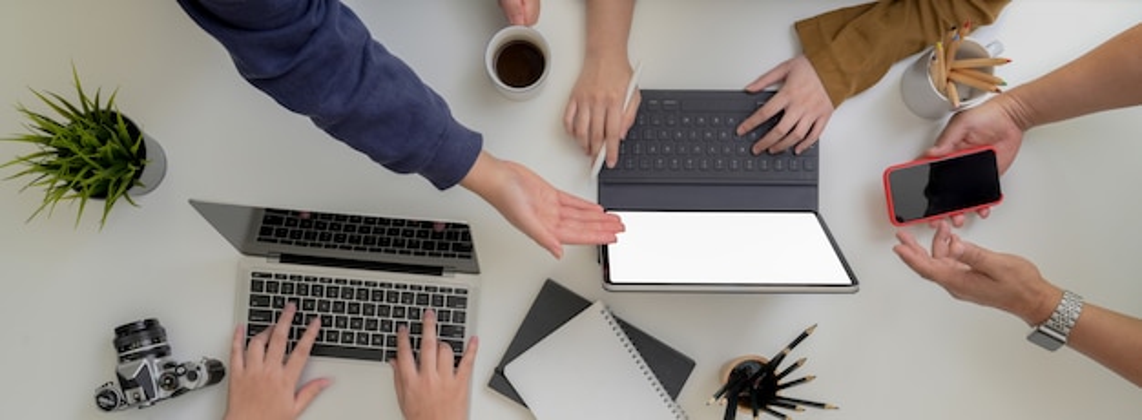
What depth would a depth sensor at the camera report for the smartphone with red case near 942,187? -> 38.0 inches or so.
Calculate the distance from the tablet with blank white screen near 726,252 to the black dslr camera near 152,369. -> They're about 26.4 inches apart.
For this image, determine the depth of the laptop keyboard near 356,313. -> Somewhere near 38.5 inches.
